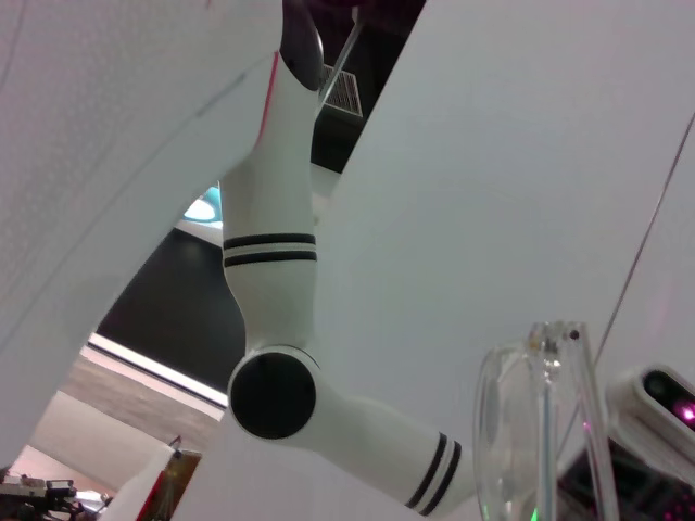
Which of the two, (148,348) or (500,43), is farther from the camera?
(148,348)

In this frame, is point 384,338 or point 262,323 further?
point 384,338

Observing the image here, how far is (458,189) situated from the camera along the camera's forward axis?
887 millimetres

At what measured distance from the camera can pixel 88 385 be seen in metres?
4.624

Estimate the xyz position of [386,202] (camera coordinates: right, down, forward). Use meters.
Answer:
(0.042, -0.082, 0.892)

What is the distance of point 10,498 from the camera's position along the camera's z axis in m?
2.489

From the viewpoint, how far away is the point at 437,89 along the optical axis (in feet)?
3.086

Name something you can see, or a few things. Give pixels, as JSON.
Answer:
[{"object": "lens", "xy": [521, 435]}]

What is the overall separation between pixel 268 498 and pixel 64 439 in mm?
2953

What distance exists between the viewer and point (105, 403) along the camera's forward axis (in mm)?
4501

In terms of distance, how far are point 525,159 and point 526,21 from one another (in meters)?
0.226

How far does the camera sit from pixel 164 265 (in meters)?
4.764

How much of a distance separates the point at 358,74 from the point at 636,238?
11.536ft

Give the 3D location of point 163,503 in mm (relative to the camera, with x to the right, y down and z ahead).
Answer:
(-577, 726, 2002)

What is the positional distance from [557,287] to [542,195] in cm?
12.6

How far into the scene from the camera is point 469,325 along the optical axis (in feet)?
2.720

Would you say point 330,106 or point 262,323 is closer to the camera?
point 262,323

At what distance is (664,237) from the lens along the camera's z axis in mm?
837
